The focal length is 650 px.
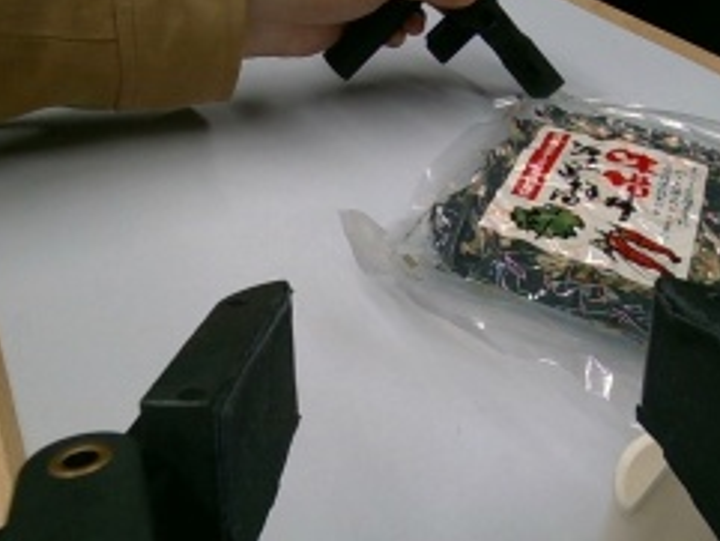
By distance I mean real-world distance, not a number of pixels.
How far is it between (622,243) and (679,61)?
279 mm

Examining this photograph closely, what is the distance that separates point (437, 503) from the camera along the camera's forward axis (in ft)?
0.737

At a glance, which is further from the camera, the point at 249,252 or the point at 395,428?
the point at 249,252

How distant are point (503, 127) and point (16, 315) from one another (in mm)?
275

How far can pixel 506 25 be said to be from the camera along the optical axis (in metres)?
0.382

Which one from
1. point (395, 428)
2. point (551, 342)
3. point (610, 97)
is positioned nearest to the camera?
point (395, 428)

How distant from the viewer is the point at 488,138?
1.239 feet

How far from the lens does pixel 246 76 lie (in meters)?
0.468

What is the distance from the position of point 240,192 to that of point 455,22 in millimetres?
165

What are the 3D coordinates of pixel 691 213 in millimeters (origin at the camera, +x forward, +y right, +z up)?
(322, 172, 30)

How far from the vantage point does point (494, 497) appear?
0.738 ft

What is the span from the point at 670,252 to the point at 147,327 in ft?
0.799

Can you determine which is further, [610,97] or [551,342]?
[610,97]

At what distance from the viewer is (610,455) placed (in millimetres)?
236

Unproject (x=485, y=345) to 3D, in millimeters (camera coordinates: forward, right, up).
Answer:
(278, 55, -32)

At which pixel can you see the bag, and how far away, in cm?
(593, 207), 32.5 cm

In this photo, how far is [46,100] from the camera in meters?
0.356

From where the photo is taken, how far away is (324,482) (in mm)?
232
